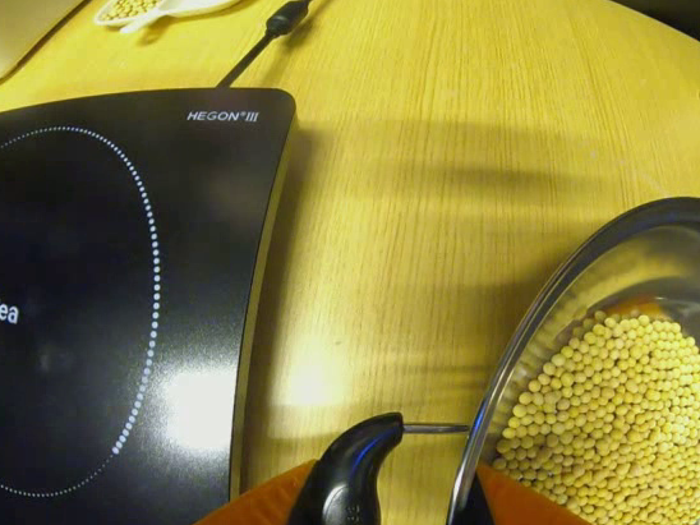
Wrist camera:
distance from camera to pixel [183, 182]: 0.16 metres
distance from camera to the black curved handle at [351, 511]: 0.10 metres
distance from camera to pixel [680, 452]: 0.14 metres
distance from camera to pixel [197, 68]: 0.22 metres
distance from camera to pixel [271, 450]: 0.16 metres
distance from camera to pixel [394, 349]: 0.18 metres
